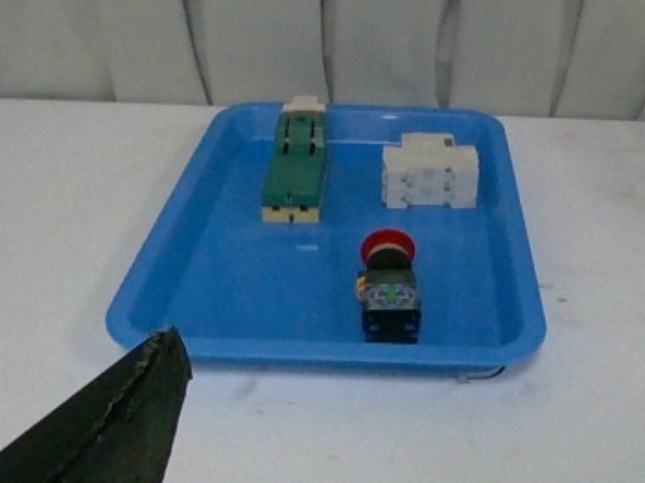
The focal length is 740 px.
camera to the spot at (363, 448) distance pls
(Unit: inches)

It's roughly 15.9in from the lens.

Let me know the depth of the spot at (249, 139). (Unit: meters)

It's roughly 0.679m from the lens.

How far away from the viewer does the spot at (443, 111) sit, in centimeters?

Somewhere near 67.0cm.

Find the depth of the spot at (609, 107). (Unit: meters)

Maybe 0.706m.

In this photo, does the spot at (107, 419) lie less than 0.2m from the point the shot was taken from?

Yes.

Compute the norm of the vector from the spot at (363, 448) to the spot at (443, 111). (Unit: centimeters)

~36.4cm

